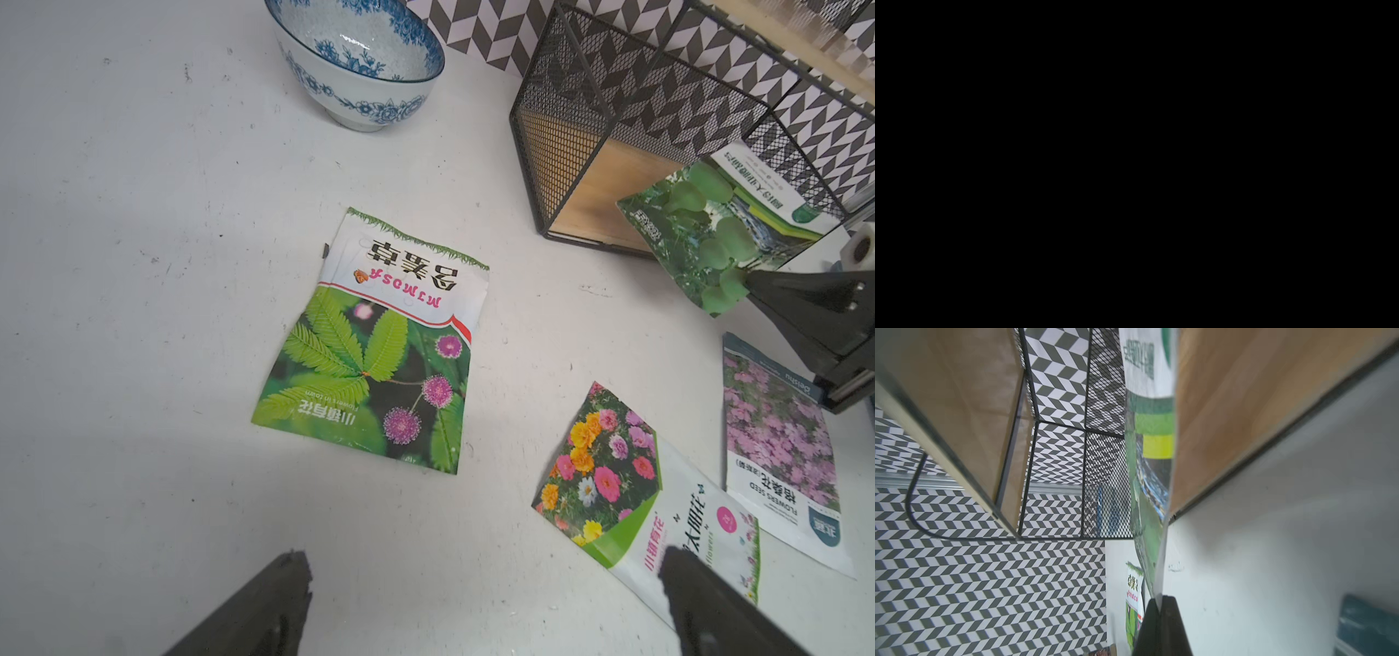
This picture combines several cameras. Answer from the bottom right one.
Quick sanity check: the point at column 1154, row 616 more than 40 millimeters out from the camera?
Yes
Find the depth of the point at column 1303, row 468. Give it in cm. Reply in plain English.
The camera sees the point at column 1303, row 468 at a depth of 9 centimeters.
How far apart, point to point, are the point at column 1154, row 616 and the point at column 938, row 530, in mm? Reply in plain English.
The point at column 1154, row 616 and the point at column 938, row 530 are 801 millimeters apart.
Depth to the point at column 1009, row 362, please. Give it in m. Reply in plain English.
In camera coordinates, the point at column 1009, row 362 has a depth of 0.16 meters.
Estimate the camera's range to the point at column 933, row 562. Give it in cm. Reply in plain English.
The estimated depth of the point at column 933, row 562 from the camera is 54 centimeters.
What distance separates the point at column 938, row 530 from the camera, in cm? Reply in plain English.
The range from the camera to the point at column 938, row 530 is 56 centimeters.
